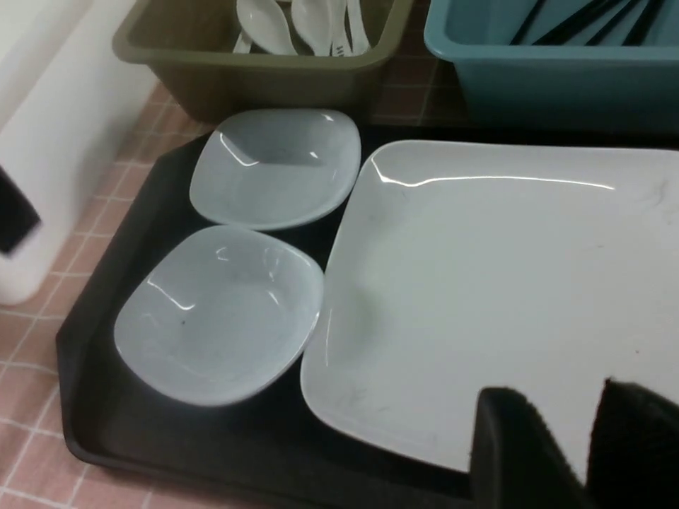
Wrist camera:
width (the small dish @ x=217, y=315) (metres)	0.132
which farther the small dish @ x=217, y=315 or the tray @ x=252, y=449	small dish
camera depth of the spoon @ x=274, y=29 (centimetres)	61.0
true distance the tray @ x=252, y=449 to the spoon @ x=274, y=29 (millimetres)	401
